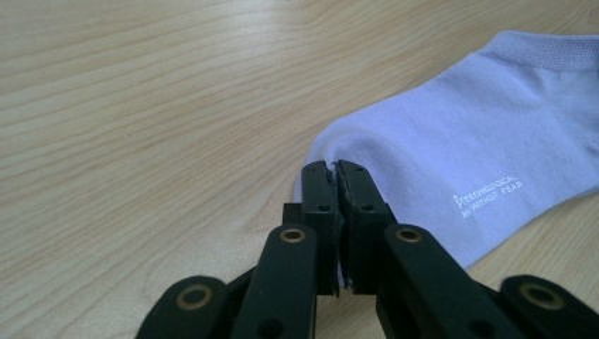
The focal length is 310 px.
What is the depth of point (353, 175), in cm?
8.8
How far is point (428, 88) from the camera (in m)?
0.16
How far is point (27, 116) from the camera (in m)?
0.13
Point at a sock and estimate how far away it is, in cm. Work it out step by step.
Position in the image: (475, 147)
Opposite edges: (439, 75), (520, 226)
Size in pixels = √((520 − 439)² + (226 − 75)²) = 171 px
Real size ≈ 8.5 cm
Depth = focal length × real size / size in pixels = 310 × 8.5 / 171 = 15.4 cm
